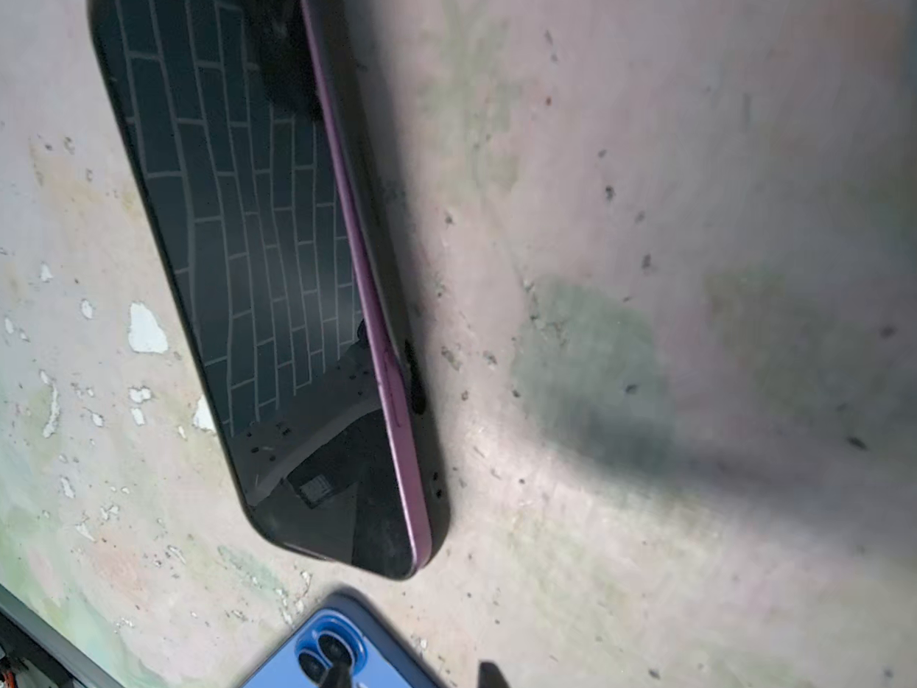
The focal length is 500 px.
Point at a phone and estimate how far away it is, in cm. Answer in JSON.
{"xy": [213, 22], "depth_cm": 10.1}
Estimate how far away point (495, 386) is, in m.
0.118
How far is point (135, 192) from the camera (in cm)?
15.1
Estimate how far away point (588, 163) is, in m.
0.092
